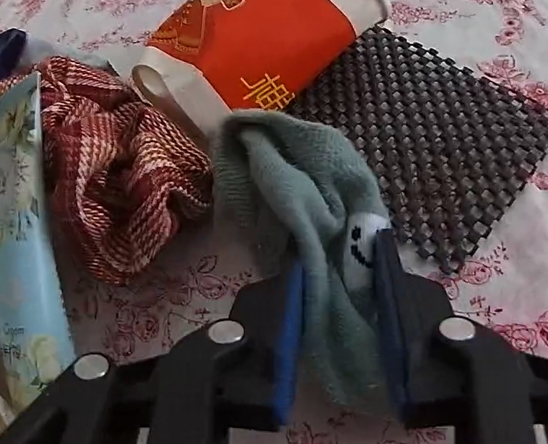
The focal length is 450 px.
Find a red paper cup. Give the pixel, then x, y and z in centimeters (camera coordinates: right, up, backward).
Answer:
(271, 27), at (-0.2, 6.6, -14.1)

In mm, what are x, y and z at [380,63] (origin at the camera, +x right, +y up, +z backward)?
(43, 64, -169)

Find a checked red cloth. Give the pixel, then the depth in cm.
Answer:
(121, 156), 12.1 cm

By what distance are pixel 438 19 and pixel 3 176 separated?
18.6 centimetres

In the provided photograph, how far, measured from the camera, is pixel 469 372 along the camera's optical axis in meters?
0.068

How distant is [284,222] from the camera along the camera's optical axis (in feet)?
0.367

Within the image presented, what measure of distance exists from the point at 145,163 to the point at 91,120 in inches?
0.89

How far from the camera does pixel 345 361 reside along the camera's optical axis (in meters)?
0.102

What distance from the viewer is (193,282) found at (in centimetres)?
14.1

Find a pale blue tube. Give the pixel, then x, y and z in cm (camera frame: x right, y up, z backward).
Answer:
[19,216], at (-7.0, -0.2, -10.8)

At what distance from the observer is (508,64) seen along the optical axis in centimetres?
15.5

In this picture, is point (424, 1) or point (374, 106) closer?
point (374, 106)

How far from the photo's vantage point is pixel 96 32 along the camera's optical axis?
23.5 centimetres

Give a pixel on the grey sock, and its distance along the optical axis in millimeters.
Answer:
(313, 201), 111 millimeters

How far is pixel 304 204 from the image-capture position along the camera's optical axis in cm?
11.1

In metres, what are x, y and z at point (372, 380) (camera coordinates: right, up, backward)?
(0.022, -0.038, -0.099)

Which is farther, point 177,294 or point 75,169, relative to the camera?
point 177,294

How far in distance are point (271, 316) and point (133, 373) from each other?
0.099ft

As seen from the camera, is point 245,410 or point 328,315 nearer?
point 245,410

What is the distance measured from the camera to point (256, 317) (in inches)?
3.51

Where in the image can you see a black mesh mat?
(451,141)

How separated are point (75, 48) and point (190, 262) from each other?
16.7cm
